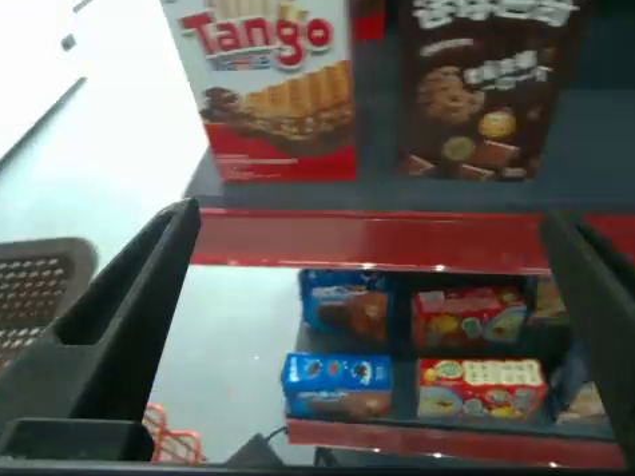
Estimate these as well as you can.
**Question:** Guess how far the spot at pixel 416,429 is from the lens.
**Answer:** Around 57.4 cm.

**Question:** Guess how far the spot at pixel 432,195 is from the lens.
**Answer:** Around 28.7 cm.

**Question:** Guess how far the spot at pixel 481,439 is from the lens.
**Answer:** Around 56.7 cm.

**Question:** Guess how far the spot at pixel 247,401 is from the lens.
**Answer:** Around 112.6 cm.

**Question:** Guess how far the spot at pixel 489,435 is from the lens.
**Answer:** Around 56.2 cm.

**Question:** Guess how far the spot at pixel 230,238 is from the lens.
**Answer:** Around 31.9 cm.

